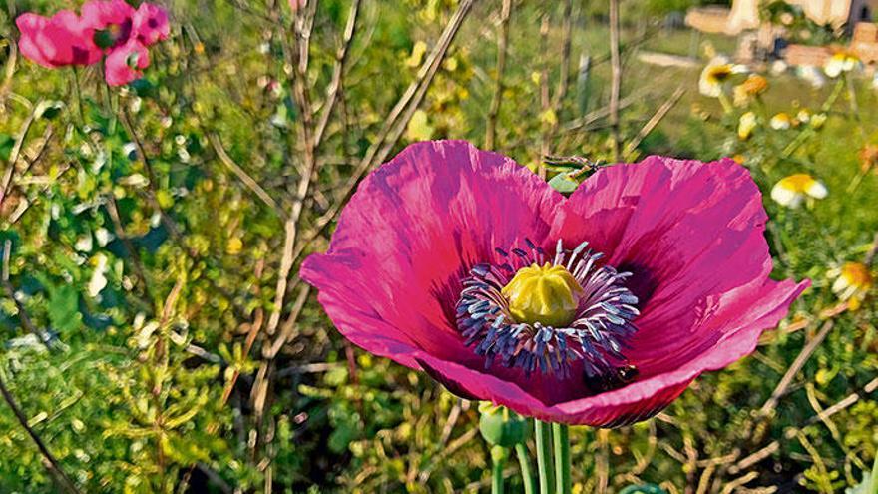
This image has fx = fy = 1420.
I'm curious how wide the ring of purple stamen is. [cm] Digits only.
3.6
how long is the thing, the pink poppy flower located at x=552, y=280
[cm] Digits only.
9.7
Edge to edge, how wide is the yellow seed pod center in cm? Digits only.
1.5
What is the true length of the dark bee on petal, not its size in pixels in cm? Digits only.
1.1
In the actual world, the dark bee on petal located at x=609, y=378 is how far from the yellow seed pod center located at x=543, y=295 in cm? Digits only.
2.1
